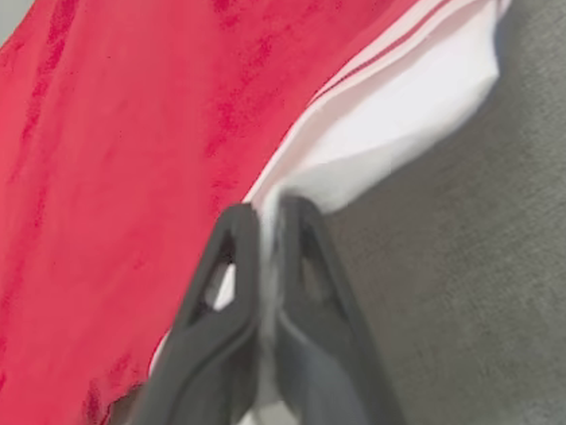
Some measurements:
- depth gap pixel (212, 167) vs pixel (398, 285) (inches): 2
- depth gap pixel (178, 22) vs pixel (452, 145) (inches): 4
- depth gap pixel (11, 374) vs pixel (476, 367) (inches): 8
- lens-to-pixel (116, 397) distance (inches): 11
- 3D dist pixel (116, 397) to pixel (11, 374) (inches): 5
